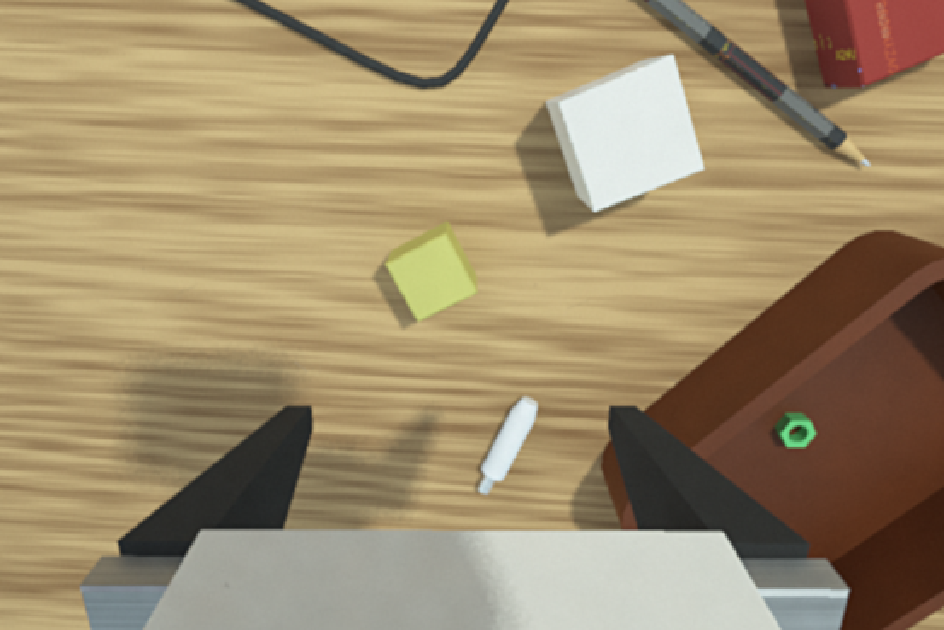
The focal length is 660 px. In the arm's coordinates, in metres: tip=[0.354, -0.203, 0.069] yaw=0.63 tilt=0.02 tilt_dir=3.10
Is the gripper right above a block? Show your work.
Block: pixel (432, 272)
Spot straight below the gripper: (464, 273)
Error right in the picture: about -0.012 m
Error up in the picture: about 0.000 m
Picture right, in the arm's axes = (cos(yaw), sin(yaw)) = (cos(0.63), sin(0.63)) = (0.808, 0.589)
Picture up, in the arm's axes = (-sin(yaw), cos(yaw)) = (-0.589, 0.808)
Move = error right * picture right + error up * picture up = -0.012 * (0.808, 0.589) + 0.000 * (-0.589, 0.808) = (-0.010, -0.007) m
Goal = tip + move = (0.354, -0.203) + (-0.010, -0.007) = (0.344, -0.210) m
Length of the move = sqrt((-0.010)^2 + (-0.007)^2) = 0.012 m
Lined up (within 0.02 m)? 0.012 < 0.02, so yes
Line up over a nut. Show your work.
Nut: pixel (799, 436)
Spot straight below the gripper: (464, 273)
Error right in the picture: about 0.145 m
Error up in the picture: about -0.078 m
Picture right, in the arm's axes = (cos(yaw), sin(yaw)) = (cos(0.63), sin(0.63)) = (0.808, 0.589)
Picture up, in the arm's axes = (-sin(yaw), cos(yaw)) = (-0.589, 0.808)
Move = error right * picture right + error up * picture up = 0.145 * (0.808, 0.589) + (-0.078) * (-0.589, 0.808) = (0.163, 0.022) m
Goal = tip + move = (0.354, -0.203) + (0.163, 0.022) = (0.517, -0.181) m
Length of the move = sqrt(0.163^2 + 0.022^2) = 0.164 m
Lined up before the move (within 0.02 m)? 0.164 >= 0.02, so no
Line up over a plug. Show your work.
Plug: pixel (507, 443)
Spot straight below the gripper: (464, 273)
Error right in the picture: about 0.018 m
Error up in the picture: about -0.080 m
Picture right, in the arm's axes = (cos(yaw), sin(yaw)) = (cos(0.63), sin(0.63)) = (0.808, 0.589)
Picture up, in the arm's axes = (-sin(yaw), cos(yaw)) = (-0.589, 0.808)
Move = error right * picture right + error up * picture up = 0.018 * (0.808, 0.589) + (-0.080) * (-0.589, 0.808) = (0.062, -0.054) m
Goal = tip + move = (0.354, -0.203) + (0.062, -0.054) = (0.416, -0.257) m
Length of the move = sqrt(0.062^2 + (-0.054)^2) = 0.082 m
Lined up before the move (within 0.02 m)? 0.082 >= 0.02, so no
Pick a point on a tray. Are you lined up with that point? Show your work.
Tray: pixel (871, 422)
Spot straight below the gripper: (464, 273)
Error right in the picture: about 0.175 m
Error up in the picture: about -0.073 m
Picture right, in the arm's axes = (cos(yaw), sin(yaw)) = (cos(0.63), sin(0.63)) = (0.808, 0.589)
Picture up, in the arm's axes = (-sin(yaw), cos(yaw)) = (-0.589, 0.808)
Move = error right * picture right + error up * picture up = 0.175 * (0.808, 0.589) + (-0.073) * (-0.589, 0.808) = (0.184, 0.044) m
Goal = tip + move = (0.354, -0.203) + (0.184, 0.044) = (0.538, -0.159) m
Length of the move = sqrt(0.184^2 + 0.044^2) = 0.189 m
Lined up (within 0.02 m)? 0.189 >= 0.02, so no
